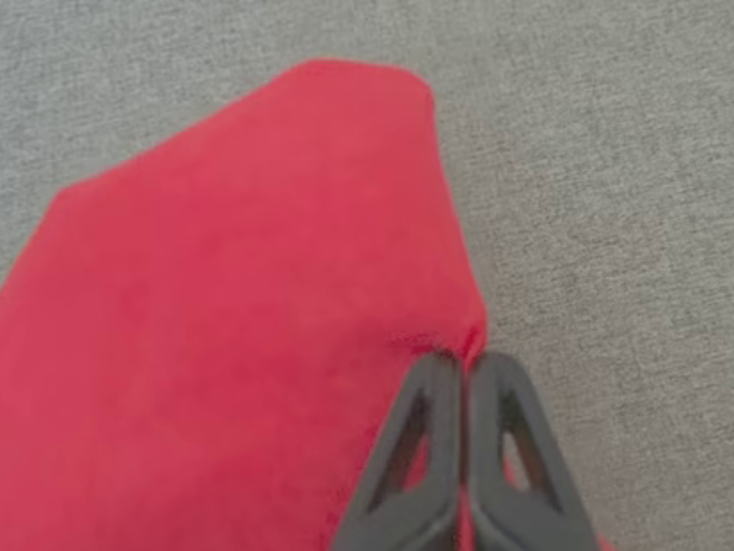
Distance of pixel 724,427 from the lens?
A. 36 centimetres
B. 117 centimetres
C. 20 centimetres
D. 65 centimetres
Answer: C. 20 centimetres
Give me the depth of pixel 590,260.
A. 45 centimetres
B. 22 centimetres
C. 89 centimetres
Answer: B. 22 centimetres
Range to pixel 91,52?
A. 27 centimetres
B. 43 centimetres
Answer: A. 27 centimetres
